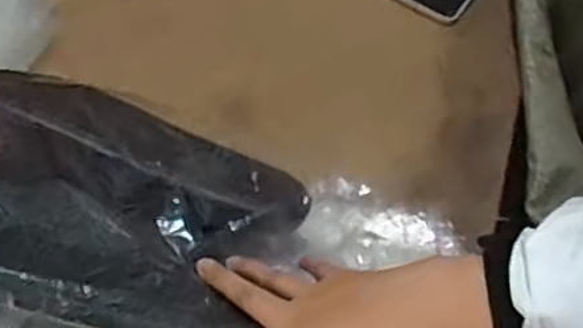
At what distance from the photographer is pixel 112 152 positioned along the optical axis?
0.541 metres

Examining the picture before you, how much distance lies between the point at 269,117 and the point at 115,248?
1.599 ft

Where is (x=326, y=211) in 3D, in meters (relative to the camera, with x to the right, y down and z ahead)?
(0.029, 0.038, 0.616)

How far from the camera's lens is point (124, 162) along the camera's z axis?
1.771ft

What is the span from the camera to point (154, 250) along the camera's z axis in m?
0.499

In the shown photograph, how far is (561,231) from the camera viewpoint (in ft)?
1.242

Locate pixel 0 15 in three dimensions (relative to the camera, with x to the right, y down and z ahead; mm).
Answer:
(-313, -162, 850)

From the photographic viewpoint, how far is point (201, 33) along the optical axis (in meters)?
0.949

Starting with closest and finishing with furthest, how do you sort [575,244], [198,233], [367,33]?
[575,244]
[198,233]
[367,33]

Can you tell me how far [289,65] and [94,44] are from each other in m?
0.235

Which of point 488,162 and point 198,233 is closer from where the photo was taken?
point 198,233

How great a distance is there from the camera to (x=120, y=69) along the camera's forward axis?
94.4 cm

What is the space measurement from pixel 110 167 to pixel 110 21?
0.451 m

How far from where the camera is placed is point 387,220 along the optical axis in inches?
26.97

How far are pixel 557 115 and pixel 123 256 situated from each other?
514 mm

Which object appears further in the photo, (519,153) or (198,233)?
(519,153)

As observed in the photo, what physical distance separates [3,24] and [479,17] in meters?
0.575

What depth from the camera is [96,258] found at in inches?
18.60

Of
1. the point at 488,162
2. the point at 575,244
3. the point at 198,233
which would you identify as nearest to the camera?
the point at 575,244

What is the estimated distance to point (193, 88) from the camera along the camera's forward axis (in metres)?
0.958

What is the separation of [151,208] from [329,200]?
15.9 cm

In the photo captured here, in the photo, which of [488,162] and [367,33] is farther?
[367,33]

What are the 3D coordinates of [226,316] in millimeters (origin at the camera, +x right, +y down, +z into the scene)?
(-39, 93, 477)
